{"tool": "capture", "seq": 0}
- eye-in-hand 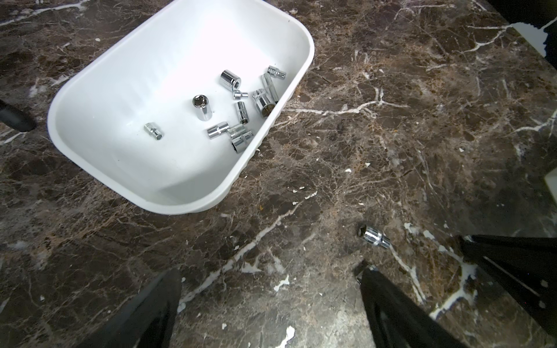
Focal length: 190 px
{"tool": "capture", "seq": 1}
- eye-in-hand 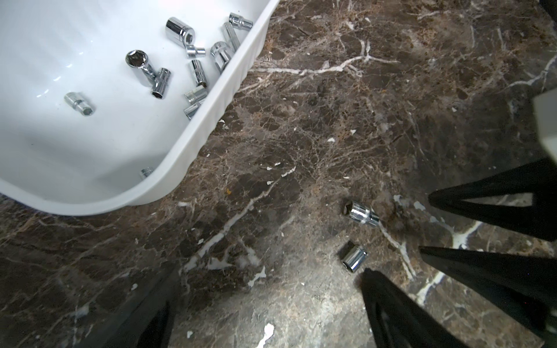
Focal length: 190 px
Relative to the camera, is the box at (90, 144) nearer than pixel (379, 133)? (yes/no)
Yes
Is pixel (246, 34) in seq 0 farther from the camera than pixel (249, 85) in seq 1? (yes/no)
Yes
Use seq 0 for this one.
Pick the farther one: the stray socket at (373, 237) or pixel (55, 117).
stray socket at (373, 237)
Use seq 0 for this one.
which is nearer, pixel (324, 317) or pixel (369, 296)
pixel (369, 296)
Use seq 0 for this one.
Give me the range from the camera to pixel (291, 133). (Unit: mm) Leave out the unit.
253
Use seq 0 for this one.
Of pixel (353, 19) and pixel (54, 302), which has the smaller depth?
pixel (54, 302)
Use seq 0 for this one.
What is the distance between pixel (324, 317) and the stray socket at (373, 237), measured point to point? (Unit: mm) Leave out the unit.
88
